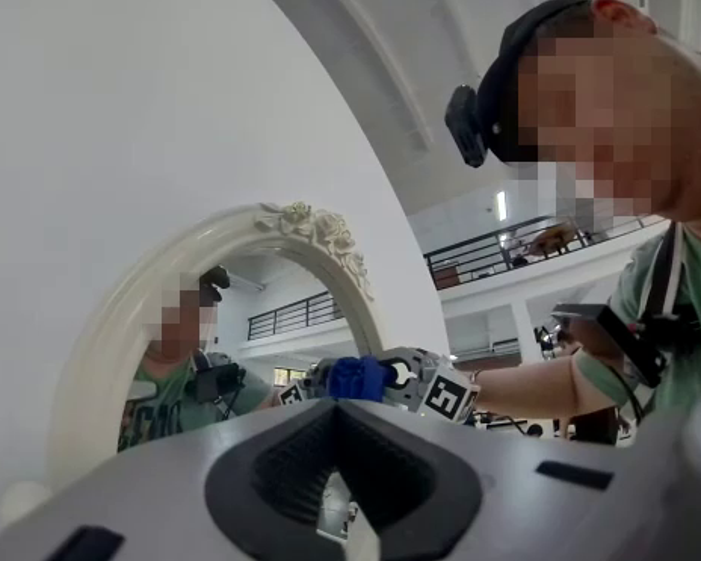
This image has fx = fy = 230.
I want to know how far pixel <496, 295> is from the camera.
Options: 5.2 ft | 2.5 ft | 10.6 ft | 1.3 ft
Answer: 10.6 ft
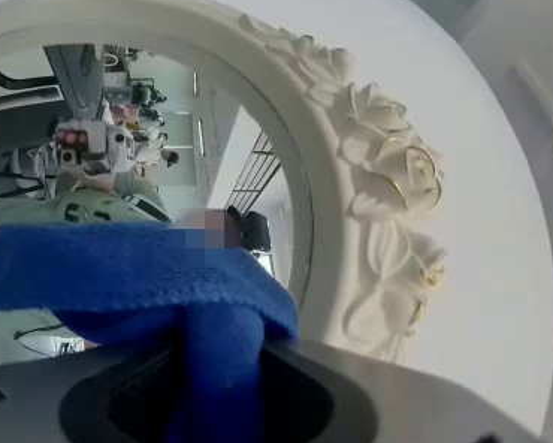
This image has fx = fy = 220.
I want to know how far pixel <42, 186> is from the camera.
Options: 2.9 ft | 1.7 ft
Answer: 2.9 ft
